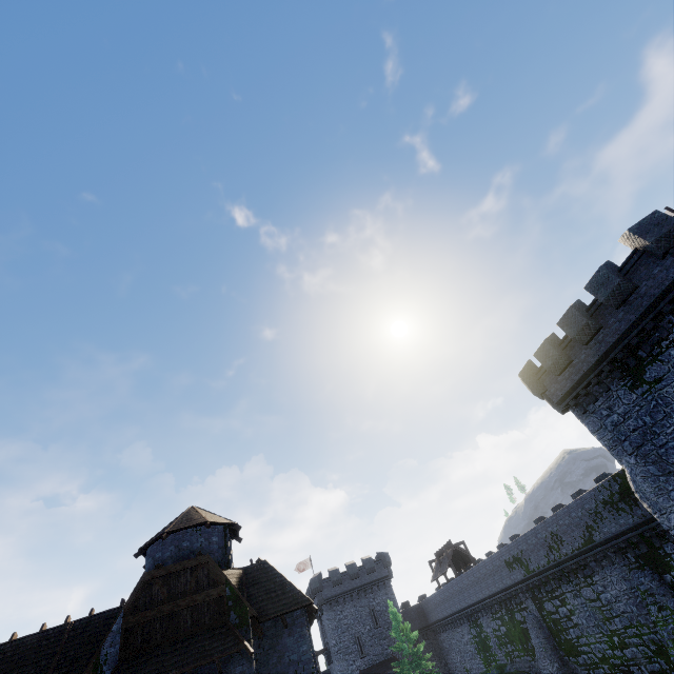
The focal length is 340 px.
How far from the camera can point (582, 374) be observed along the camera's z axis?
1862 cm

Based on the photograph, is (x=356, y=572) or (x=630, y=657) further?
(x=356, y=572)

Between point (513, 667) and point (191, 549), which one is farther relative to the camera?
point (513, 667)

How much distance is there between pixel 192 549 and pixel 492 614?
31.8 meters

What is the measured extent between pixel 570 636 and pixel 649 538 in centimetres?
1247

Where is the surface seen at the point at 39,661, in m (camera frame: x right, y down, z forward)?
(-14.54, 15.88, 16.47)

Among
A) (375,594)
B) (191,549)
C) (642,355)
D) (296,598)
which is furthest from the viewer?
(375,594)

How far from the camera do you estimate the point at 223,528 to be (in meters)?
22.3

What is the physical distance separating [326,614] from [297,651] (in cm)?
3329

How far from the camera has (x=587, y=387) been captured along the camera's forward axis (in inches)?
744

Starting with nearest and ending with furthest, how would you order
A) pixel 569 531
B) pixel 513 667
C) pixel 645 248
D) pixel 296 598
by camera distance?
pixel 645 248
pixel 296 598
pixel 569 531
pixel 513 667

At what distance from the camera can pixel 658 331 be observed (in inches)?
609

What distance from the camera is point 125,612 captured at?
1551 centimetres

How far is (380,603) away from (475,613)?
14.4 meters

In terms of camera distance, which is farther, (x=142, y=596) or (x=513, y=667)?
(x=513, y=667)

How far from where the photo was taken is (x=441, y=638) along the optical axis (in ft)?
145

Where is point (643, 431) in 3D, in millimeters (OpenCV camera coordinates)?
(15130, 4645, 16609)

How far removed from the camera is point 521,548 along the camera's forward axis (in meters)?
28.5

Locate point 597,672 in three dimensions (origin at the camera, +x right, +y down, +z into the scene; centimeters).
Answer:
(1844, 2373, 2384)

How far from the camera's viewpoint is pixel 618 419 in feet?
57.9

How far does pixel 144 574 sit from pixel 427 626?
46486 millimetres

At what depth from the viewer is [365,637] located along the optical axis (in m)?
42.9

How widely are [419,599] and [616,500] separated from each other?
144ft
